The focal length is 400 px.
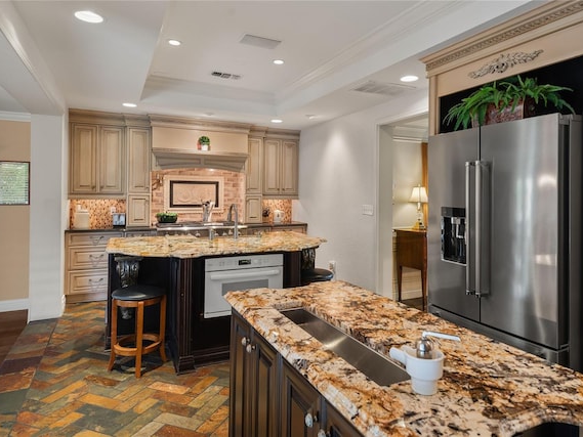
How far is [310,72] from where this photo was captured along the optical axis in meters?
4.37

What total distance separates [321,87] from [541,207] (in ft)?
9.51

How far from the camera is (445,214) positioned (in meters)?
2.80

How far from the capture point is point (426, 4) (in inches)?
110

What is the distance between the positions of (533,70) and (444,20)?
0.76m

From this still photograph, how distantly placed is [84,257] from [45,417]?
2.98 m

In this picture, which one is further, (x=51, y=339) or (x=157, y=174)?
(x=157, y=174)

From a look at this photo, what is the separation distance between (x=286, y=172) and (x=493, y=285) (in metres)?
4.64

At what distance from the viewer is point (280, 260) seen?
3594 millimetres

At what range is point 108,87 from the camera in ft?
13.9

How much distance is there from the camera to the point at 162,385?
118 inches

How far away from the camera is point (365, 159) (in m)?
4.94

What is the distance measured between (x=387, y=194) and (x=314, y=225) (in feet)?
5.71

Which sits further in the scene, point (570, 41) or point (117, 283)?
point (117, 283)

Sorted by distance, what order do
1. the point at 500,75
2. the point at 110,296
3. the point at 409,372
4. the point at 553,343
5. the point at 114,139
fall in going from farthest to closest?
the point at 114,139
the point at 110,296
the point at 500,75
the point at 553,343
the point at 409,372

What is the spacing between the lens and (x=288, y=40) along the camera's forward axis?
355 cm

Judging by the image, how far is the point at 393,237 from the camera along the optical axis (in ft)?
17.9

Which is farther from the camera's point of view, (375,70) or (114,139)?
(114,139)

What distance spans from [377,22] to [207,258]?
235 cm

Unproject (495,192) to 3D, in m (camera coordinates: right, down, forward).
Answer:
(1.24, -0.16, 2.39)

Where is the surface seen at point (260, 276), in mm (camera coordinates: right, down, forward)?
(-269, 516, 3510)

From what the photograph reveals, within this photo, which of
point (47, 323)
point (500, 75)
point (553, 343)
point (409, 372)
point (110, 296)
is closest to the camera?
point (409, 372)

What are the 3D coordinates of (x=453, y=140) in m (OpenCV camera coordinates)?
(1.11, -0.54, 2.70)
